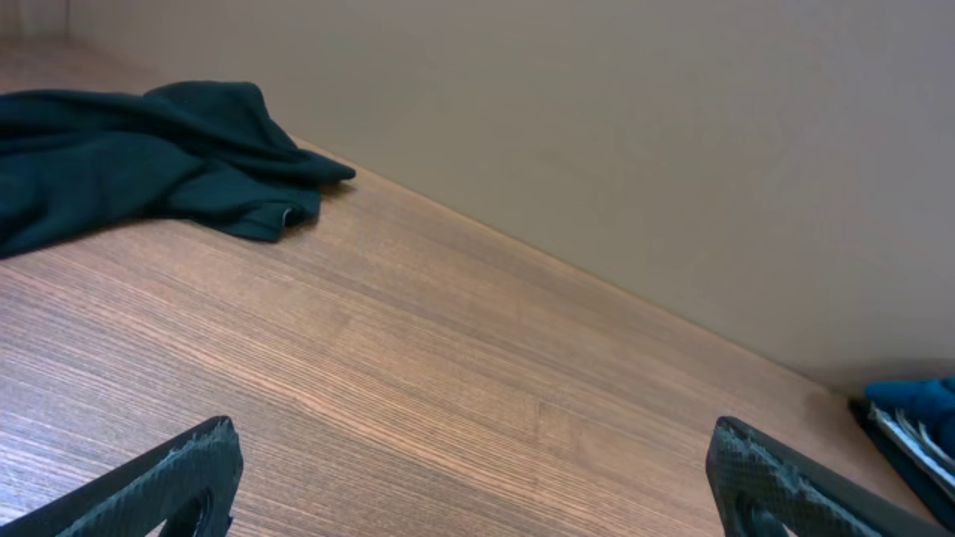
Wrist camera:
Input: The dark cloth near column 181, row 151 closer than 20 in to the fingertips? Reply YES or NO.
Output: YES.
